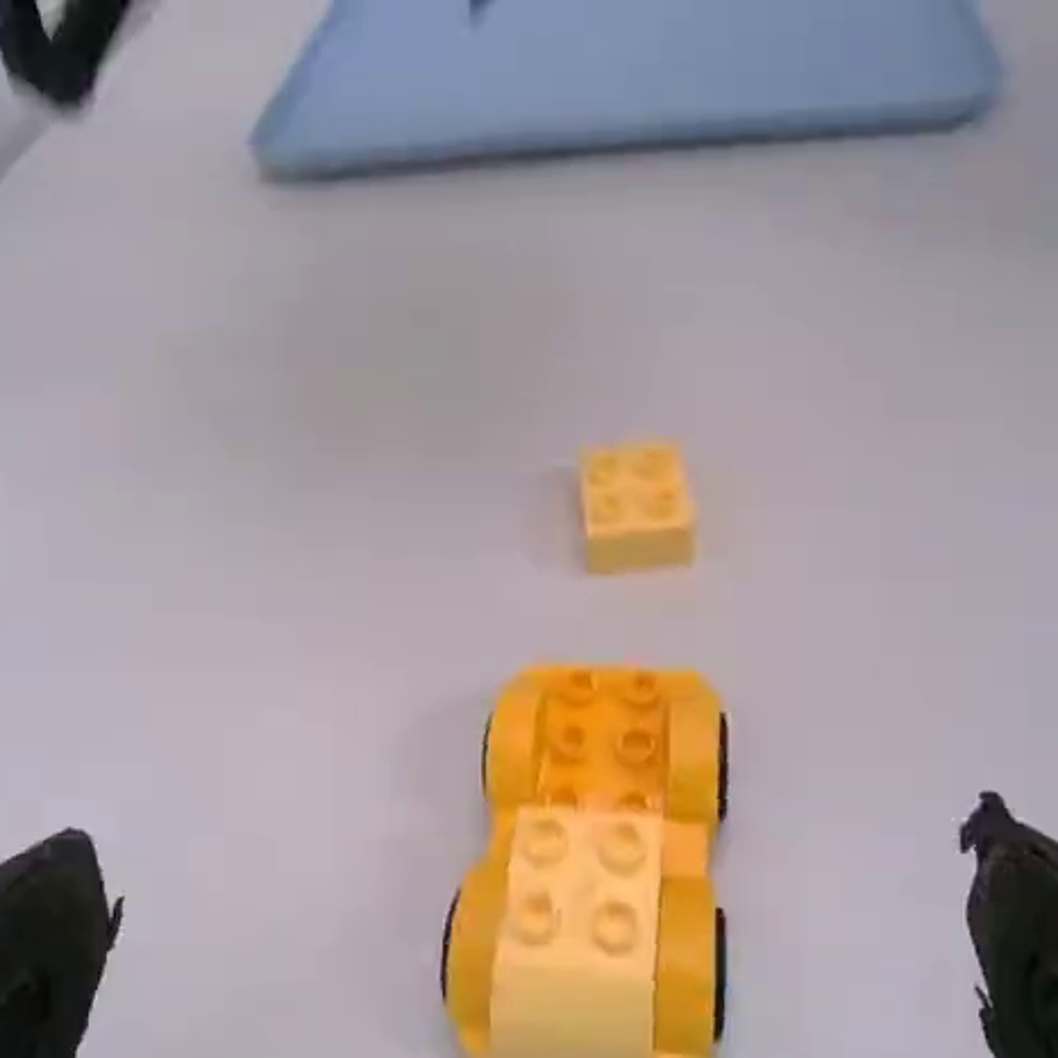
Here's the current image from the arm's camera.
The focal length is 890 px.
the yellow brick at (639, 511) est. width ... 3 cm
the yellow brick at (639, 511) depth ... 27 cm
